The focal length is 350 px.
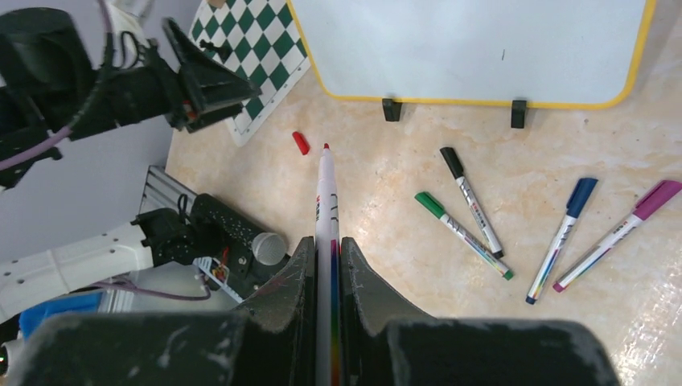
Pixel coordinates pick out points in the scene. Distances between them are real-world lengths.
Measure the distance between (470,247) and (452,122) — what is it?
0.493 ft

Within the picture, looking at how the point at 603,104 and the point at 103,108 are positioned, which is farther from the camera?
the point at 103,108

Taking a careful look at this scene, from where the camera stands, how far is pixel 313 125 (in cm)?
54.3

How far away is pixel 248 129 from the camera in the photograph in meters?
0.626

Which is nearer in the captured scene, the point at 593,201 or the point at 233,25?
the point at 593,201

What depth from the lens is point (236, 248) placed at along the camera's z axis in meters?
0.610

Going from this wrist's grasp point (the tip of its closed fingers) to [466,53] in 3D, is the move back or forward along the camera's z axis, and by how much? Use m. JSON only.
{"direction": "forward", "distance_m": 0.200}

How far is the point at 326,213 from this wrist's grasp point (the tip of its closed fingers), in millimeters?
13

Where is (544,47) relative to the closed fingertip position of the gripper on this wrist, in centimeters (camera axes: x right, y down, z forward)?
(18.5, -15.3, 15.7)

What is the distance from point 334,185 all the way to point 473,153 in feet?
0.949

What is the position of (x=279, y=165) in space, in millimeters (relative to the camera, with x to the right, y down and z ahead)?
(-103, -50, 583)

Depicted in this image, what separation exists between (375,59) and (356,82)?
0.049 metres

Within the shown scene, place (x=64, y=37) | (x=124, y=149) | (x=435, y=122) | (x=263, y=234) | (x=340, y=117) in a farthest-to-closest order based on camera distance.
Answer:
(x=124, y=149)
(x=263, y=234)
(x=340, y=117)
(x=435, y=122)
(x=64, y=37)

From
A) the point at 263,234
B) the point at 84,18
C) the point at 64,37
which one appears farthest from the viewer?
the point at 84,18

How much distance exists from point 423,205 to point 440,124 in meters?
0.103

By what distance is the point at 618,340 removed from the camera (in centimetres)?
32.7

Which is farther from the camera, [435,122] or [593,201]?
[435,122]

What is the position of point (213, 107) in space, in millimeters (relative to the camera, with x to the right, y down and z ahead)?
(-141, -97, 382)

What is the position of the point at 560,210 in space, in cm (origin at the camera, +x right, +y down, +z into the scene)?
(22.7, 1.5, 35.6)

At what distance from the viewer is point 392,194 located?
1.523 feet

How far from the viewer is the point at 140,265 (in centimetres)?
52.8

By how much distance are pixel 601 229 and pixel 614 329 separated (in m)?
0.095

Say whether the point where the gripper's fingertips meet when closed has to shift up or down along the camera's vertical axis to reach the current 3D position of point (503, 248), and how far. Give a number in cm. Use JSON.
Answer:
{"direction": "down", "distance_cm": 3.8}

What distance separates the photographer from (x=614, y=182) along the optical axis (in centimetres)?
33.1

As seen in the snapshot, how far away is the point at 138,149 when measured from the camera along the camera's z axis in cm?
79.1

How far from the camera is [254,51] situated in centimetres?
62.0

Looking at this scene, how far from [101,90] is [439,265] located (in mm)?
412
